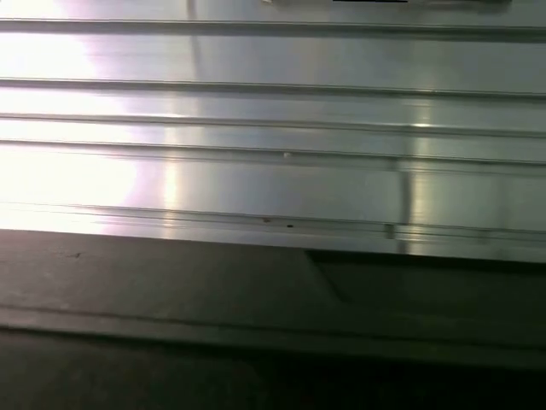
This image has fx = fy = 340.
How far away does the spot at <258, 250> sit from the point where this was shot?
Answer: about 8.5 in
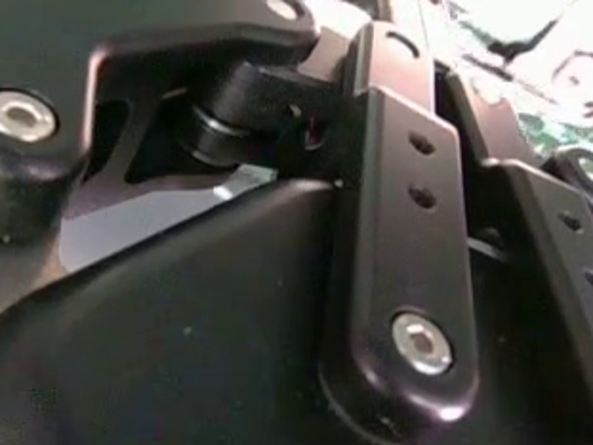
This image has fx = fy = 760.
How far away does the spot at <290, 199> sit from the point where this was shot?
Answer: about 3.2 in
